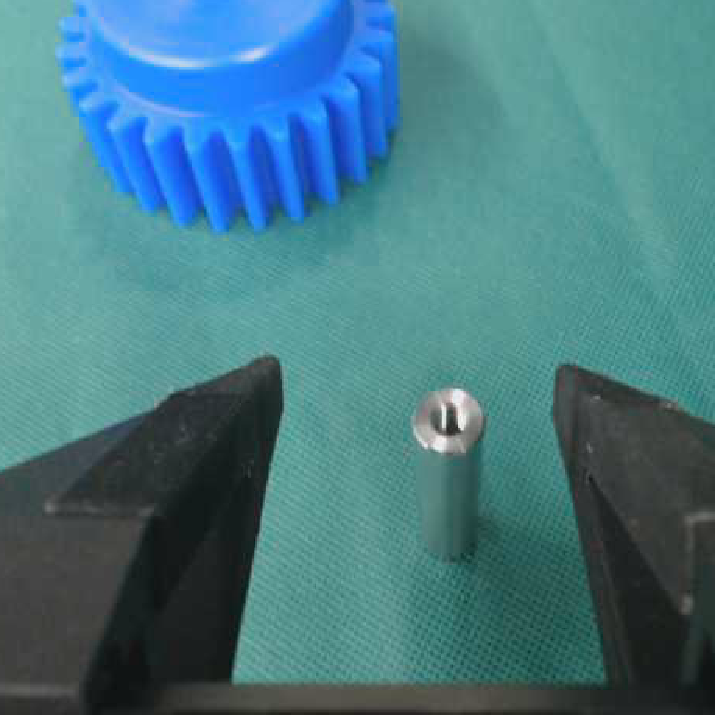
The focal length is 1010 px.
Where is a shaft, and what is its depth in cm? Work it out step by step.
Location: (446, 474)
Endpoints: (418, 475), (480, 475)
Apparent size = 480 − 418 = 62 px
True size ≈ 1.0 cm
Distance = focal length × true size / apparent size = 1010 × 1.0 / 62 = 16.3 cm
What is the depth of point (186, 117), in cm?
22.2
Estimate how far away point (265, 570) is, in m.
0.198
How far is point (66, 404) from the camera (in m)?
0.219
